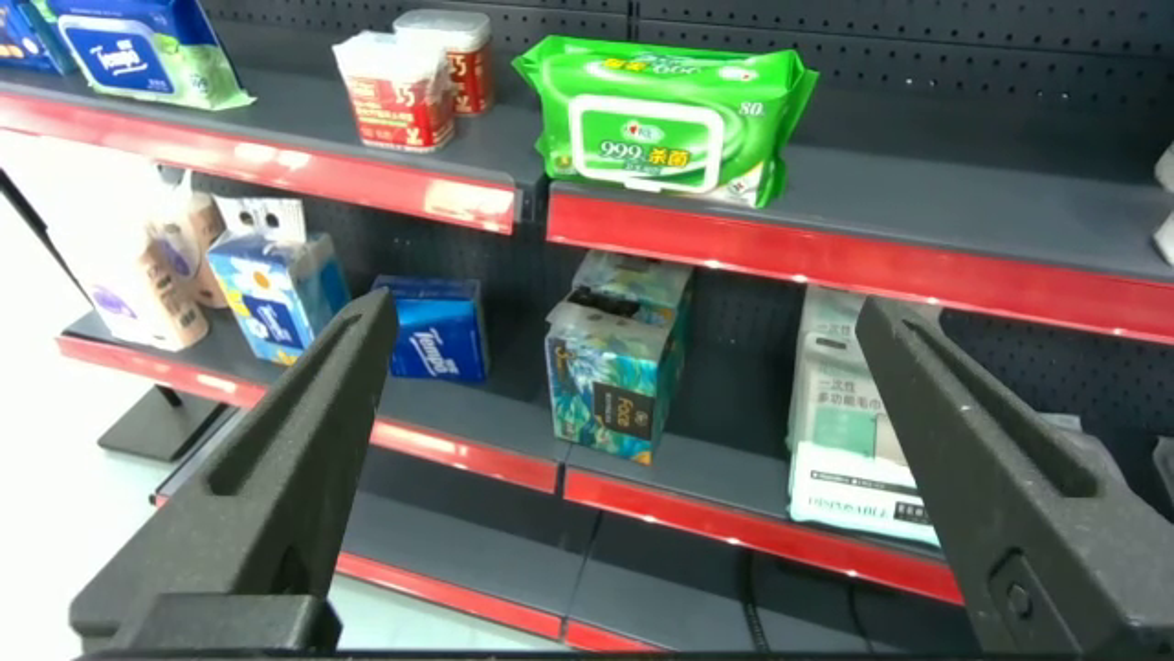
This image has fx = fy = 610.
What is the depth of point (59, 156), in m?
0.831
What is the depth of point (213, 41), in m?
0.558
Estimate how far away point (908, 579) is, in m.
0.666
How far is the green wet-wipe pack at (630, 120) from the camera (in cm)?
44.2
